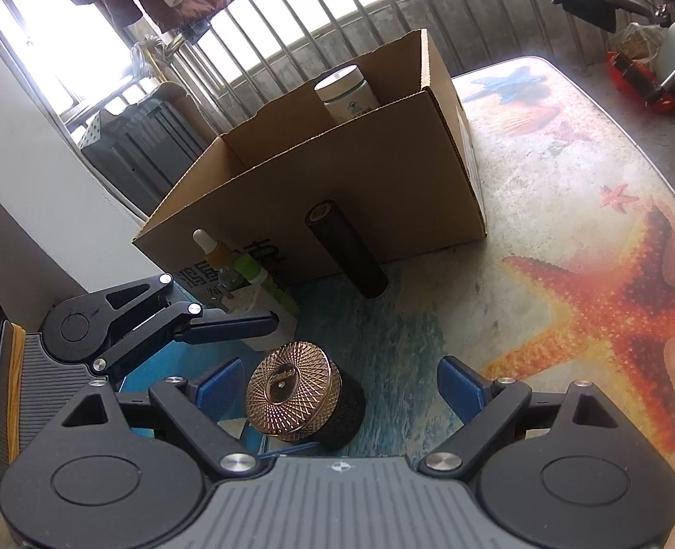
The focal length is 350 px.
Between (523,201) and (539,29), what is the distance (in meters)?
1.415

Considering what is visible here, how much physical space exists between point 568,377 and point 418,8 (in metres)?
1.533

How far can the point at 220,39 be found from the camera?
4.867 feet

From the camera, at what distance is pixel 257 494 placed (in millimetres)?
48

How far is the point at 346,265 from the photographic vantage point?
221 mm

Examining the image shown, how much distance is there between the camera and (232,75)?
5.478 feet

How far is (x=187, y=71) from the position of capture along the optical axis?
1.655 meters

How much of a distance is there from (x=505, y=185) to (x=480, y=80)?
0.251 metres

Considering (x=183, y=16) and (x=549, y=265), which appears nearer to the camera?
(x=549, y=265)

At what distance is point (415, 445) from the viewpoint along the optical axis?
6.29 inches

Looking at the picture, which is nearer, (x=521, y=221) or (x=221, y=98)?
(x=521, y=221)

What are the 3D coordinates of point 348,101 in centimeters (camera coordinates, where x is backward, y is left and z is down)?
(-31.2, -1.0, -16.7)

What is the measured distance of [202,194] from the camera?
1.291ft

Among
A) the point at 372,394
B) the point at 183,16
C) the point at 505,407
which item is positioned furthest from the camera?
the point at 183,16

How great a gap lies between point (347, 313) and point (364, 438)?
0.094 metres

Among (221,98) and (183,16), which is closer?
(183,16)

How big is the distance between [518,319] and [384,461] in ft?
0.478

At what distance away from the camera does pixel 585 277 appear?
162 mm

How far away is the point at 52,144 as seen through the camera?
715 millimetres

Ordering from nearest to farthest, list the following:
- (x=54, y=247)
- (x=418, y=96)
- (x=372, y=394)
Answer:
(x=418, y=96), (x=372, y=394), (x=54, y=247)

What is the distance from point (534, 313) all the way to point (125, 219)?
1.104 metres

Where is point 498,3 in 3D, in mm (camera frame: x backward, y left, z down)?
(-987, -639, -1090)

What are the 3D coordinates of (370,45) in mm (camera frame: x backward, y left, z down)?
(-1332, -142, -1021)
